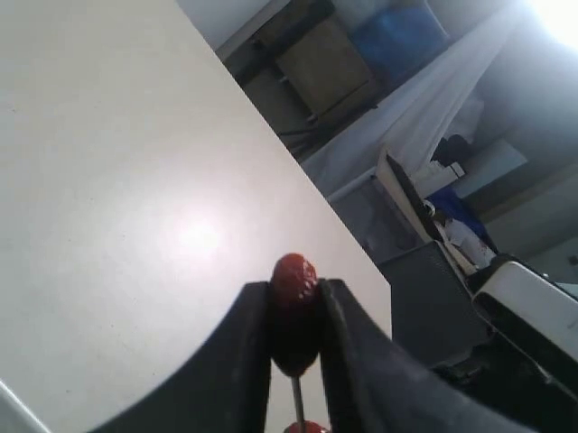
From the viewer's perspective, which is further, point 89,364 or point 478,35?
point 478,35

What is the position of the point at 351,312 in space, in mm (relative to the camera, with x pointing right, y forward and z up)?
(14, 95, -25)

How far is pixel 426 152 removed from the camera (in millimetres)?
2217

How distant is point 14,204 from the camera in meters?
0.307

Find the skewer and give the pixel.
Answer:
(297, 400)

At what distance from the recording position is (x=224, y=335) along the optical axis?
0.289 feet

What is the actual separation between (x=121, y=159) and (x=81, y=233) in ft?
0.364

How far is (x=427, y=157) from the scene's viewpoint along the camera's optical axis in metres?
2.218

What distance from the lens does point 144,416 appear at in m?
0.063

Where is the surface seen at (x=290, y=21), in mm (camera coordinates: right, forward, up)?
(14, 2389, 939)

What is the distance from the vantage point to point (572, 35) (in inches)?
72.81

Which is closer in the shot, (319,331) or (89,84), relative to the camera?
(319,331)

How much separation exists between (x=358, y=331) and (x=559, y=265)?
5382 millimetres

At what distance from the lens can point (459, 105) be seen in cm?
216.4

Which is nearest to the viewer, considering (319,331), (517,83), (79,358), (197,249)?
(319,331)

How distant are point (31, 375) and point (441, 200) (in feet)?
6.491

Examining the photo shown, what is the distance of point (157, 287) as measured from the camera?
37.1 cm

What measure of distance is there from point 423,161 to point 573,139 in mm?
1974
